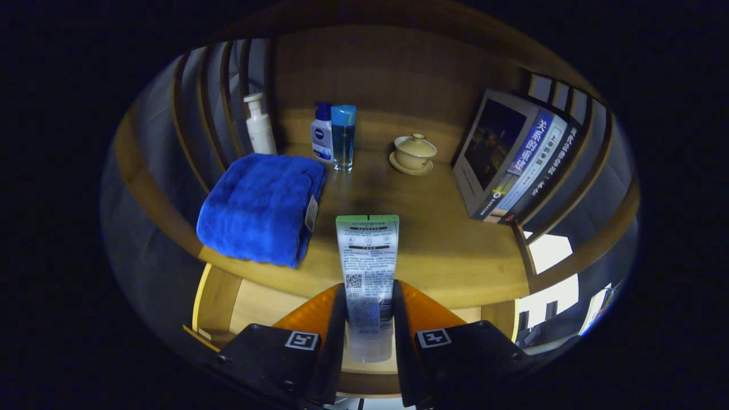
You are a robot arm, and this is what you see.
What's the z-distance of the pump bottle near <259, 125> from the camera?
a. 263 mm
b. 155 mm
a.
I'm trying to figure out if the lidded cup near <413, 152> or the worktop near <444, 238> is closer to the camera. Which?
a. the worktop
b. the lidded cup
a.
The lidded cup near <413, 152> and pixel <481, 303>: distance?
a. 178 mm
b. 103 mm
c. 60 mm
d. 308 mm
d.
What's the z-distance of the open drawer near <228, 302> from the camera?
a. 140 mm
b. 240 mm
b.
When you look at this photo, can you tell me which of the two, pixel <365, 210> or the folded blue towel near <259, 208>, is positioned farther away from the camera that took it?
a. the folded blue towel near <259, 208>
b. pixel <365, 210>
b.
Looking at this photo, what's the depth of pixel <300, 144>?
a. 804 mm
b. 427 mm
b.
